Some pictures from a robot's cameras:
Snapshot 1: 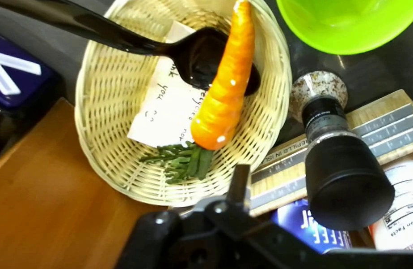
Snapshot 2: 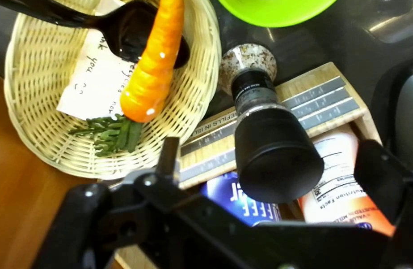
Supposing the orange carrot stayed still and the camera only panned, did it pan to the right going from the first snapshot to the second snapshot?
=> Yes.
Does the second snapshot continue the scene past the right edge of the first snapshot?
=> Yes.
